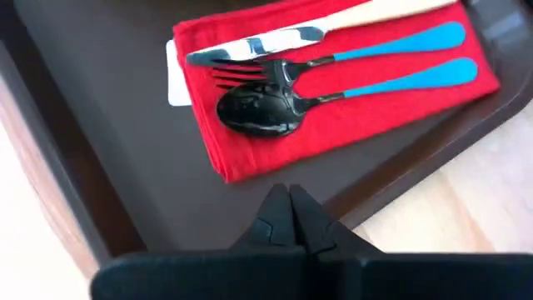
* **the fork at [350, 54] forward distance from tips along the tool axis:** 12.6 centimeters.
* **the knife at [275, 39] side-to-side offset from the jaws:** 0.5 centimeters to the left.
